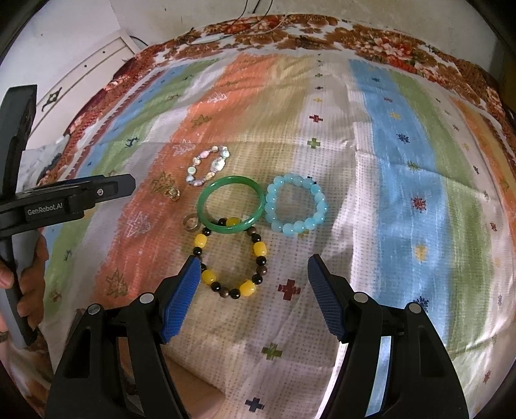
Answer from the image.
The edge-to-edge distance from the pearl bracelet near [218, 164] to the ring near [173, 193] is 1.5 cm.
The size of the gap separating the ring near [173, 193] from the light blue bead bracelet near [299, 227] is 11.0 cm.
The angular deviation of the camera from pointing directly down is 29 deg.
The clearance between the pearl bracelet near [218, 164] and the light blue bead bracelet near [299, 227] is 6.7 cm.
